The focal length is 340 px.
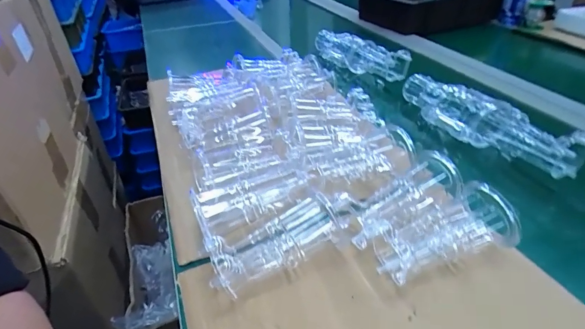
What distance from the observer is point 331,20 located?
4.229ft

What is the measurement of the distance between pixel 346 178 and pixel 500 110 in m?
0.269

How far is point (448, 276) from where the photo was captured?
329 millimetres

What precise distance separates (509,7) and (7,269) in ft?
4.308

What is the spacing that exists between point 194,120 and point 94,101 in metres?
0.849

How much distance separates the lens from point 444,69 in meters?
0.777

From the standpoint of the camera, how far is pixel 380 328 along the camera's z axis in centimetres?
29.9

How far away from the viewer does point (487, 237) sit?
1.112 feet

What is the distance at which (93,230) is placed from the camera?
2.248 ft

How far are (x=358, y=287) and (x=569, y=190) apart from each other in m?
0.319

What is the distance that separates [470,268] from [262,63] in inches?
20.95

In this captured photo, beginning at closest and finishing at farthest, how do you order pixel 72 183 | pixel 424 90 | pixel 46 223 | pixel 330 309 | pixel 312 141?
pixel 330 309 → pixel 312 141 → pixel 46 223 → pixel 424 90 → pixel 72 183

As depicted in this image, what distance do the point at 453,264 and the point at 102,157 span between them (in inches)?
44.80

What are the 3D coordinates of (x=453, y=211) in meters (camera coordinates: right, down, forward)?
(0.170, 0.050, 0.361)

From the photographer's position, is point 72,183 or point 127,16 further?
point 127,16

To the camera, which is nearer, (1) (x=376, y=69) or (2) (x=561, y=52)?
(1) (x=376, y=69)

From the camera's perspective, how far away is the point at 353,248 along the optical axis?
14.29 inches

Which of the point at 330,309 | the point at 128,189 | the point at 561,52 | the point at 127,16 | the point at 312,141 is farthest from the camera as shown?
the point at 127,16

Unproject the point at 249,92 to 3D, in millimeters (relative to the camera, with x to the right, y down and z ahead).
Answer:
(-72, -119, 570)

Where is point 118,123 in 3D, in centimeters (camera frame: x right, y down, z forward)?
(-63.9, -15.2, 126.0)

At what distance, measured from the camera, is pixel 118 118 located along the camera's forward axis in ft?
4.146

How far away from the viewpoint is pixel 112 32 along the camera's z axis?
1.468m

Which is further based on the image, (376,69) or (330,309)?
(376,69)
